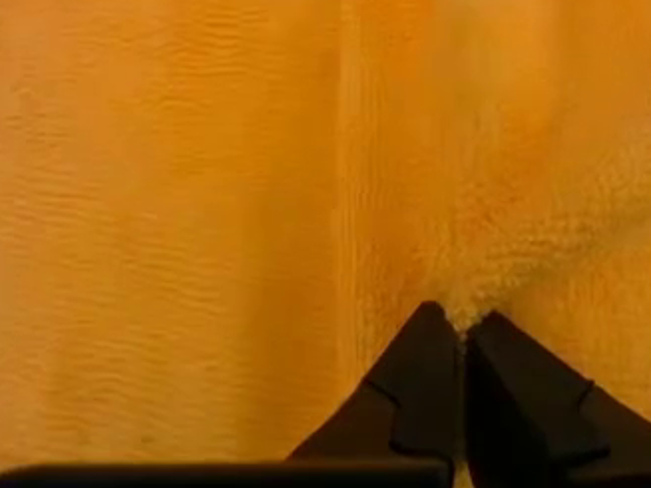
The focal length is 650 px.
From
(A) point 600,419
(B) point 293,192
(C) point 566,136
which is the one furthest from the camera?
(B) point 293,192

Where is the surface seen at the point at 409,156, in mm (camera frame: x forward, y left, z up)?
(128, -17, 18)

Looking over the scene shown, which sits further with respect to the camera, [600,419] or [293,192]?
[293,192]

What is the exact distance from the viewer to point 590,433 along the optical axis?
6.1 cm

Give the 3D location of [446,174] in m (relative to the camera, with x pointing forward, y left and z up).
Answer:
(0.123, -0.024, 0.013)

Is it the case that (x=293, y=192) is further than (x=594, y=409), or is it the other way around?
(x=293, y=192)

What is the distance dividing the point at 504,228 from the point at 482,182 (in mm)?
11

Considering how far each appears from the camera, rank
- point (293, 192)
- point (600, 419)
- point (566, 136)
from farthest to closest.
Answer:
point (293, 192), point (566, 136), point (600, 419)

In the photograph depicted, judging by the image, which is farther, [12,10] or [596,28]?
[12,10]

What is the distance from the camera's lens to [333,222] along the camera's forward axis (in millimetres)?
136

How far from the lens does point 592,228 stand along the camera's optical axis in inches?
4.33

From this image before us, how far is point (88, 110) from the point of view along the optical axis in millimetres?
143

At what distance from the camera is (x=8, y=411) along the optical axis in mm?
132

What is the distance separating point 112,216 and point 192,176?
0.059ft

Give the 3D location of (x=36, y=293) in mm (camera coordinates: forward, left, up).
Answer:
(137, 58, -10)

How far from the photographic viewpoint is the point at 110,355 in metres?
0.133

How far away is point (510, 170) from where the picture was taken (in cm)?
11.8

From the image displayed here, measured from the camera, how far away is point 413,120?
129 millimetres

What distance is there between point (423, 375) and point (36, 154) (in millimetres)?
103

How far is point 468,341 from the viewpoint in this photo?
0.087m

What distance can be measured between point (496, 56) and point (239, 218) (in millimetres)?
62

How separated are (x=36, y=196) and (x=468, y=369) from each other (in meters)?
0.100

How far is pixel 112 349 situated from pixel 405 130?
0.073m
